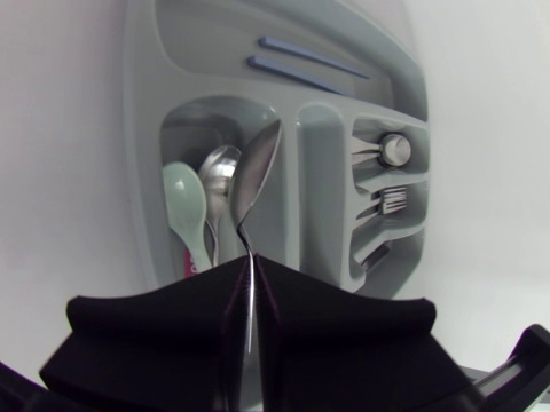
Q: Find the depth of the pale green spoon seen at 183,195.
A: 11.5 cm
Q: how far away is the pale green spoon seen at 183,195 from the surface at 155,208
A: 2.9 cm
Q: The surface at 409,80 is how far from the camera?
A: 29.1 cm
Q: I'm trying to figure out if the surface at 345,22 or the surface at 155,208 is closer to the camera. Which?
A: The surface at 155,208
Q: From where this photo was taken, how far away is the surface at 254,108?
A: 11.0 cm
Q: In this picture, how far from the camera is the surface at 207,199?
A: 12.5 cm
